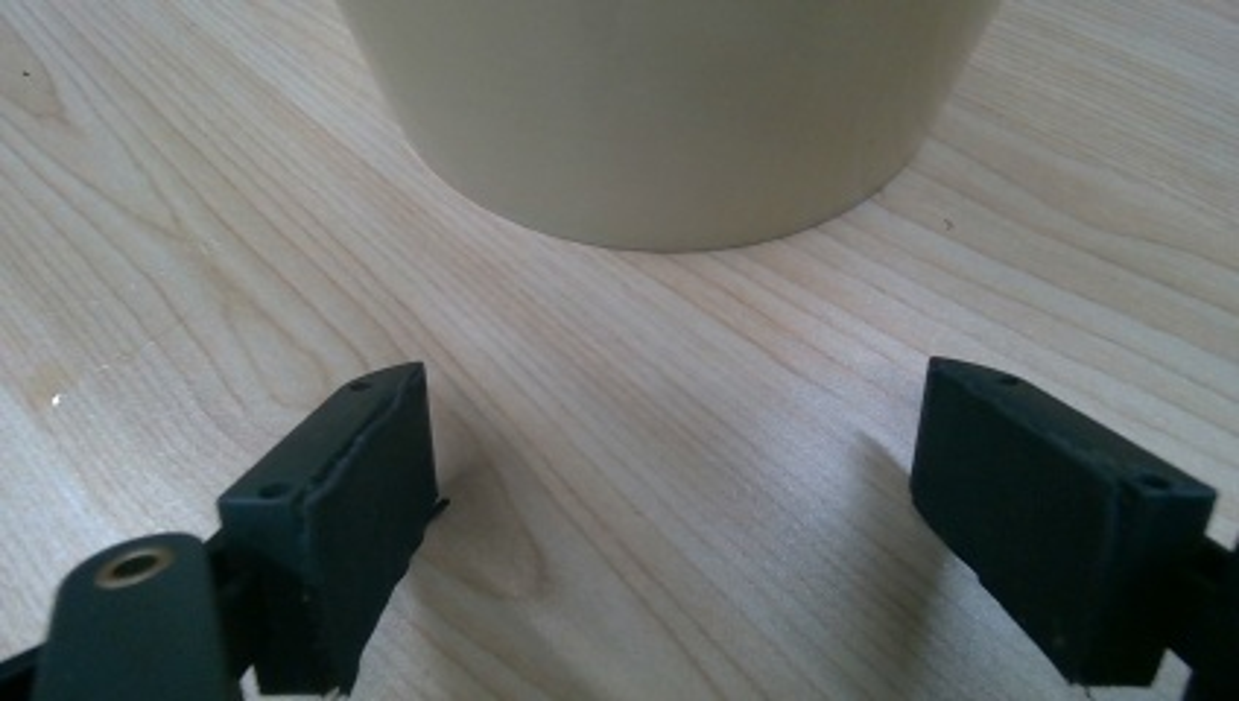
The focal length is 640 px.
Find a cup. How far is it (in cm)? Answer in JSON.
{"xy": [653, 124], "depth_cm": 9.9}
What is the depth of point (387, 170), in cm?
13.8
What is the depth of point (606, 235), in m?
0.124
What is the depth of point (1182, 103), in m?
0.147
